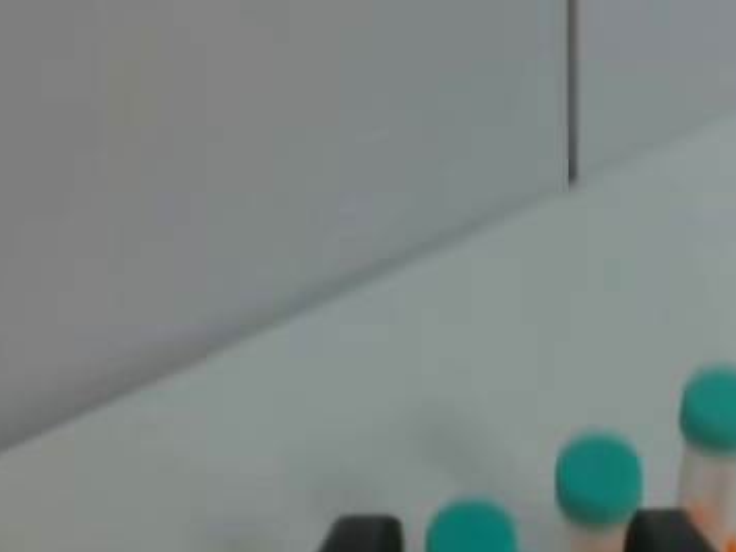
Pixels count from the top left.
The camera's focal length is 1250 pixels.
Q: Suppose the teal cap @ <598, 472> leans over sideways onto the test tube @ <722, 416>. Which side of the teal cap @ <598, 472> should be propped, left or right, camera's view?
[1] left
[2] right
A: 2
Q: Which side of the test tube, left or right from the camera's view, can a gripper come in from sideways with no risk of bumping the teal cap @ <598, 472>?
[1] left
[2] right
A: 2
